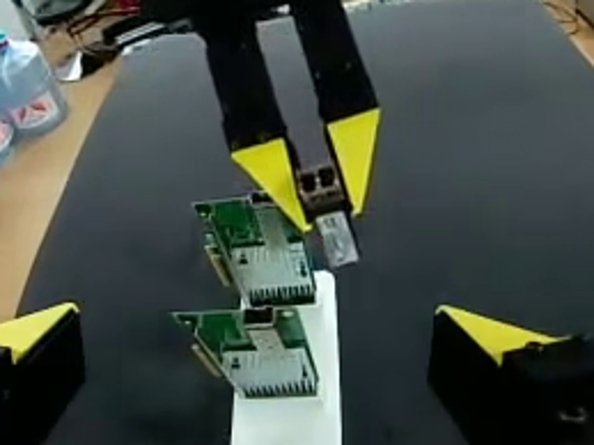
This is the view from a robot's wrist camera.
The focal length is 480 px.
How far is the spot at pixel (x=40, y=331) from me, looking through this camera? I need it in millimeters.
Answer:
Its depth is about 93 millimeters.
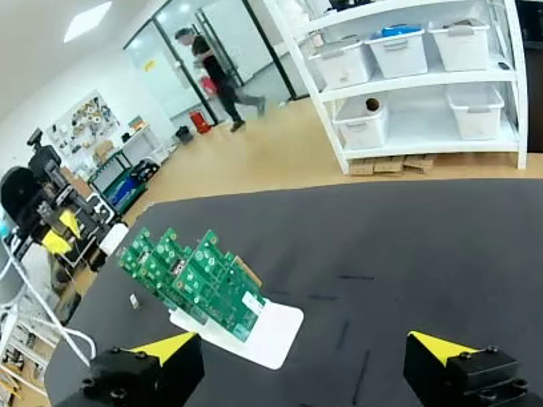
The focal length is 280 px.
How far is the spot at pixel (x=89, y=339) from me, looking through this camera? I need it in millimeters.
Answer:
Its depth is about 495 millimeters.
